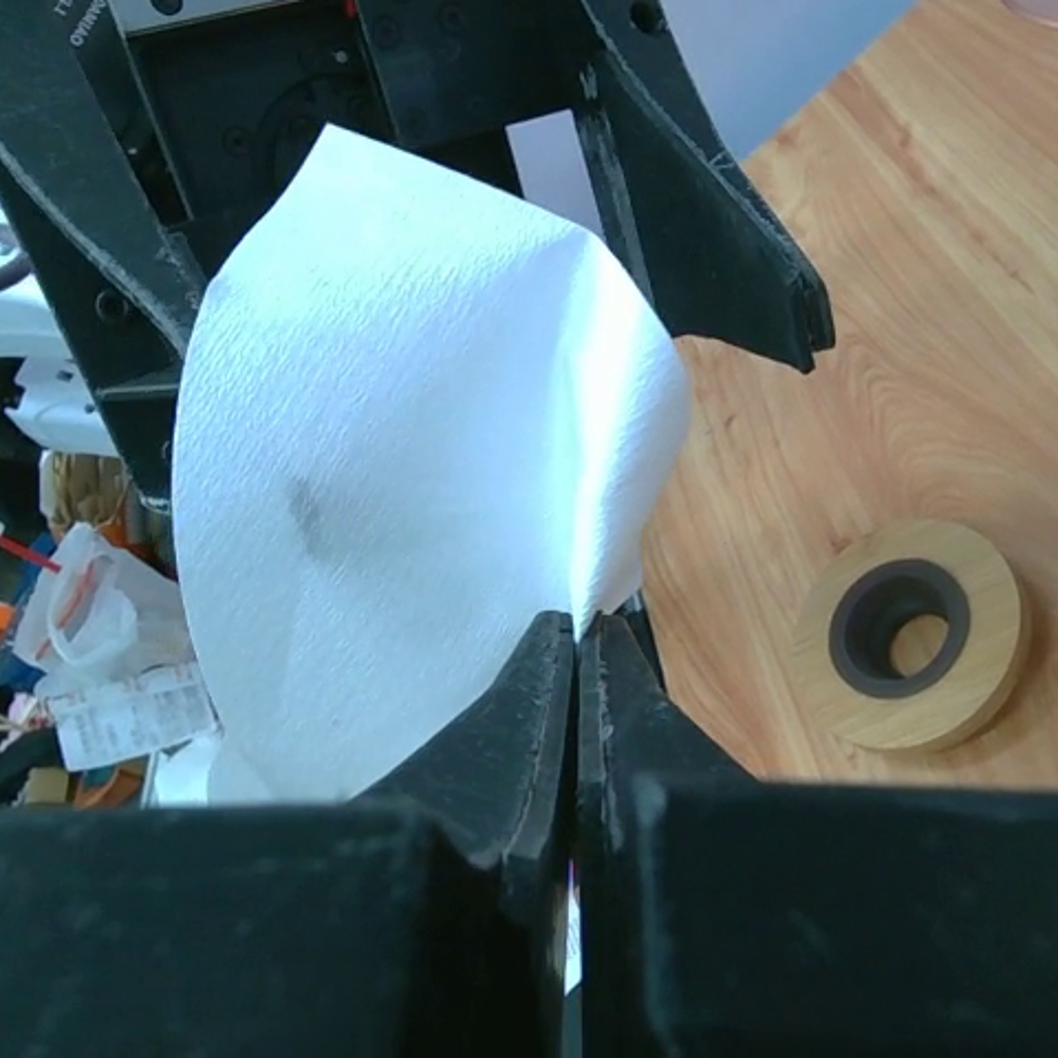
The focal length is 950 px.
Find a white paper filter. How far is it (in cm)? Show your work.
Pixel: (435, 397)
Edge pixels: (176, 434), (637, 577)
Size in the image = √((637 − 176)² + (577 − 434)²) = 483 px
Physical size ≈ 7.2 cm
Distance from the camera = focal length × physical size / size in the image = 950 × 7.2 / 483 = 14.2 cm
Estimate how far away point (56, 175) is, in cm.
15.3
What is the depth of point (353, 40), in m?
0.204
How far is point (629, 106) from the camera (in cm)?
18.4
